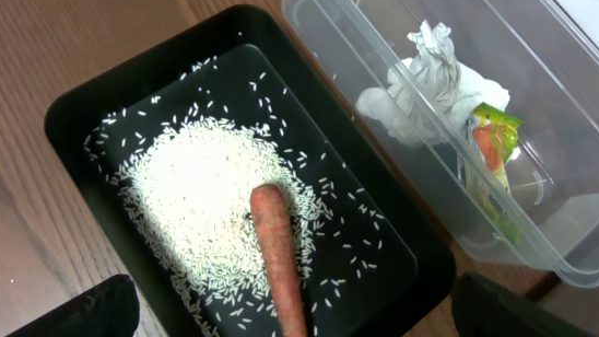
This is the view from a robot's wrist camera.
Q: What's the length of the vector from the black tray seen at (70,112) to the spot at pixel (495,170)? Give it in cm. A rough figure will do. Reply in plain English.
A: Taking depth into account, the black tray seen at (70,112) and the spot at pixel (495,170) are 34 cm apart.
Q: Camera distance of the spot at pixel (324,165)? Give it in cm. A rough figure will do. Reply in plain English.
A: Relative to the camera, the spot at pixel (324,165) sits at a depth of 30 cm.
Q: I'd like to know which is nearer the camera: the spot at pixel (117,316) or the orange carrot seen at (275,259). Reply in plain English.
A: Between the spot at pixel (117,316) and the orange carrot seen at (275,259), the one closer to the camera is the spot at pixel (117,316).
